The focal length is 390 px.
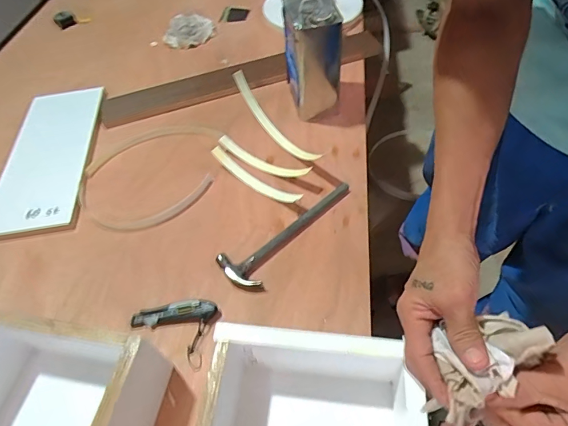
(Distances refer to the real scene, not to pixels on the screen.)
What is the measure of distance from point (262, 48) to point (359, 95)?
327 millimetres

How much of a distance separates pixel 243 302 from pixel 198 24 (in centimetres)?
91.1

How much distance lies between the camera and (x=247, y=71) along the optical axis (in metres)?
1.059

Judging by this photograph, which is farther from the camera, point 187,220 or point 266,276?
point 187,220

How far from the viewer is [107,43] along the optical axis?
3.606ft

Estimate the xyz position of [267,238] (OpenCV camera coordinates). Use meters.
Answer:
(-0.033, 0.051, 0.772)

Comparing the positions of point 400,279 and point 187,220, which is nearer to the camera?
point 187,220

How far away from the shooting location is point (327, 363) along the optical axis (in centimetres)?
58.3

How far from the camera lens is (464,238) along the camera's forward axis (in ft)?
1.130

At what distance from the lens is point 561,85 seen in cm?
40.1

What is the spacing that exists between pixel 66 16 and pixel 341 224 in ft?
3.421

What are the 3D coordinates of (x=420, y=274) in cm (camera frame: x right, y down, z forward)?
(12.2, 5.5, 34.7)

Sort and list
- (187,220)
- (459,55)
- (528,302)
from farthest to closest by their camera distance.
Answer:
(187,220)
(528,302)
(459,55)

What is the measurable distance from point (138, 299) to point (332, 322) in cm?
35.4

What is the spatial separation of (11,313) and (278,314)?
45.9 centimetres

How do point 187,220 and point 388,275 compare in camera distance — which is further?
point 388,275

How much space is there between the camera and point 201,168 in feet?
2.841

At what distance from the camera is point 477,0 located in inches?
13.88

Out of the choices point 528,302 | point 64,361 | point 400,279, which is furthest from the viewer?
point 400,279

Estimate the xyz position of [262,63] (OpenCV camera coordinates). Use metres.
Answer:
(-0.061, -0.418, 1.089)

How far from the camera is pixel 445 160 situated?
376mm

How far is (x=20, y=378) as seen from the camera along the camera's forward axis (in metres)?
0.589

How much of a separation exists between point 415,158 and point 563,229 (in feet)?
3.332
